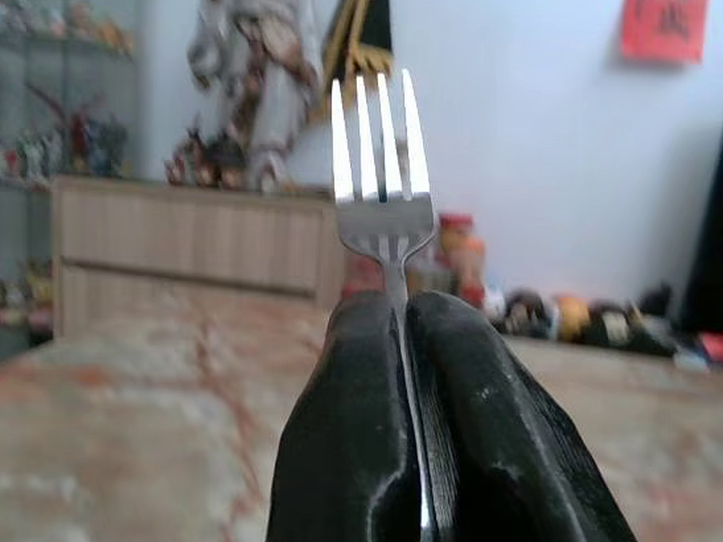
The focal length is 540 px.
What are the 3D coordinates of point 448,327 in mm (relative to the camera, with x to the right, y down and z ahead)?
(13, 8, 79)

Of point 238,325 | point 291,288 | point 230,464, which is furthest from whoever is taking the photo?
point 291,288

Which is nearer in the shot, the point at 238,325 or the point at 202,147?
the point at 238,325

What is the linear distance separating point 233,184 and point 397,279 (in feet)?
3.30

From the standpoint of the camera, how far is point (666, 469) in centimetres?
49.2

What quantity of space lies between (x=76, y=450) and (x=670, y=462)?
0.52 metres

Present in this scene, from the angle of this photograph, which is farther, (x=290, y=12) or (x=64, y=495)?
(x=290, y=12)

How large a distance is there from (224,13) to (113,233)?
0.59 m

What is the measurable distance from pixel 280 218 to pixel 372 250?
911 mm

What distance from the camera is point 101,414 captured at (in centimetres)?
47.1

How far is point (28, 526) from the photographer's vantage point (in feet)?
1.06

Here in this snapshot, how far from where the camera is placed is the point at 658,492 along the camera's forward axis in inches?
17.93

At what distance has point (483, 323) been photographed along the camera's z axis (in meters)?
0.08

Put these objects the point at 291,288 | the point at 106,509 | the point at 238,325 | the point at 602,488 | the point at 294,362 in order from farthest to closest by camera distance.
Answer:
the point at 291,288 > the point at 238,325 > the point at 294,362 > the point at 106,509 > the point at 602,488

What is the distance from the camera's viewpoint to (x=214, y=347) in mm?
671

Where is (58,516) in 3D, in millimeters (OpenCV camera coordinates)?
(-195, 158, 337)

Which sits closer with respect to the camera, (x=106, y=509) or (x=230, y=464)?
(x=106, y=509)

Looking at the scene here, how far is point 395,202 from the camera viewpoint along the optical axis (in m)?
0.13

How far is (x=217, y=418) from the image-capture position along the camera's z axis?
49.0cm

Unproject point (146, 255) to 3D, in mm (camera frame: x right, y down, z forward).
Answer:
(-438, -31, 1074)

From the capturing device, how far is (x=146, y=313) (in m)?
0.78

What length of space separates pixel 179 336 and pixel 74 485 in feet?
1.10

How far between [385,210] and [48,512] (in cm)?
34.1
